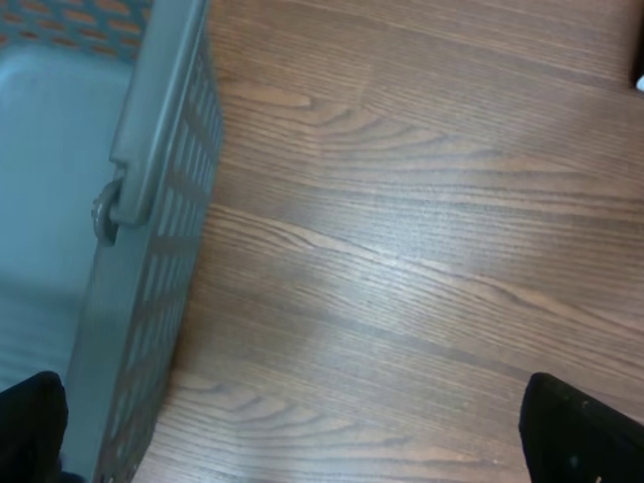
A string stretched from the point at x=99, y=374 to the point at x=51, y=460 would measure five centimetres.
Of the point at x=499, y=264 and the point at x=149, y=236, the one with the larger depth is the point at x=499, y=264.
The point at x=2, y=160 has a depth from the camera of thirty-nine centimetres.
